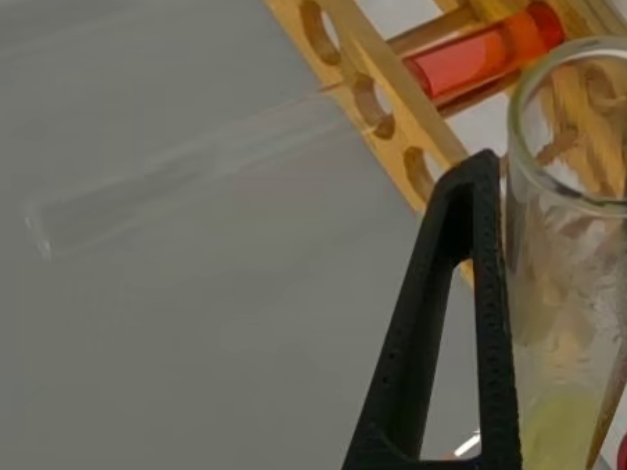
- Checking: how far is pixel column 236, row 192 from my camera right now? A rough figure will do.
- 473mm
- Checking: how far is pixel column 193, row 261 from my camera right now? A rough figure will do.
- 457mm
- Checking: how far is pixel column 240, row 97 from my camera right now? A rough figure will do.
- 493mm
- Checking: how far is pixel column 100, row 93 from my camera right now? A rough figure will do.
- 482mm
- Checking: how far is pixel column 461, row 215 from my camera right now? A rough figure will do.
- 120mm
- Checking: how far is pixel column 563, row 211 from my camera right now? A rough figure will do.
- 97mm
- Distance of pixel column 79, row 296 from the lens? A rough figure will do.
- 444mm
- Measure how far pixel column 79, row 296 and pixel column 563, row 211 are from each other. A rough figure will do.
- 373mm
